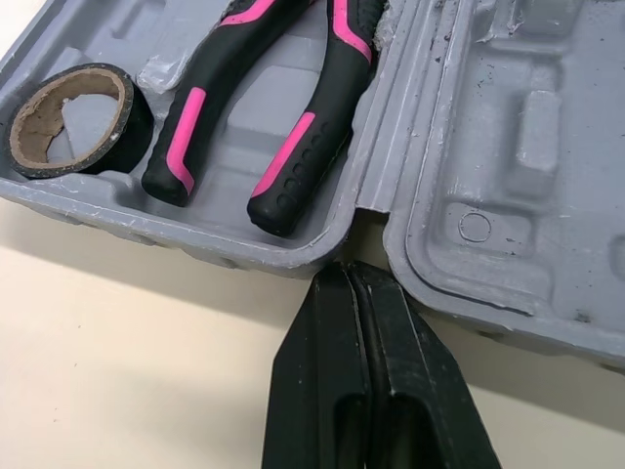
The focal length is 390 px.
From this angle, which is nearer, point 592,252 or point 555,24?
point 592,252

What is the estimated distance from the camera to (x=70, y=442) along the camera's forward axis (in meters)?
0.095

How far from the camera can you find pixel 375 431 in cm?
5.8

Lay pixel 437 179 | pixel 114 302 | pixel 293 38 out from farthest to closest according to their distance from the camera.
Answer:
pixel 293 38 > pixel 114 302 > pixel 437 179

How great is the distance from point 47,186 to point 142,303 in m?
0.042

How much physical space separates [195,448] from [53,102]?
0.116 meters

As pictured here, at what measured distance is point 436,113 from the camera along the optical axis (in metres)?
0.090

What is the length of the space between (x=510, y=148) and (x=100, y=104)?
12.5cm

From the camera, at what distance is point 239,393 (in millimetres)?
93

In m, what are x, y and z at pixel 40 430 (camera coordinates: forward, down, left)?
(0.097, 0.050, 0.069)

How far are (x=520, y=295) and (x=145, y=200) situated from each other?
0.327 feet

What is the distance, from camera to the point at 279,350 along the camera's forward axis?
0.066m

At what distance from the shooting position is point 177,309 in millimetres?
103

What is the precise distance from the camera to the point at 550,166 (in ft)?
0.305

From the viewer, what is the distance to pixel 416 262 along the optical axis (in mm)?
77

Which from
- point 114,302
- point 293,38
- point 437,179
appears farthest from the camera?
point 293,38

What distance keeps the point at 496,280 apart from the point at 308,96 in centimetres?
7.5

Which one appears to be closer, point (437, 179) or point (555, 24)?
point (437, 179)

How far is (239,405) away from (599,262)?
0.089 meters

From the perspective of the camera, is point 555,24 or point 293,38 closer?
point 555,24

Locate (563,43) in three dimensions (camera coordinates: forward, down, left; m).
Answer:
(0.107, -0.054, -0.071)

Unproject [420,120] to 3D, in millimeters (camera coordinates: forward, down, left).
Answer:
(90, -27, -25)

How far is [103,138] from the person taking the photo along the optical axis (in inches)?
4.41
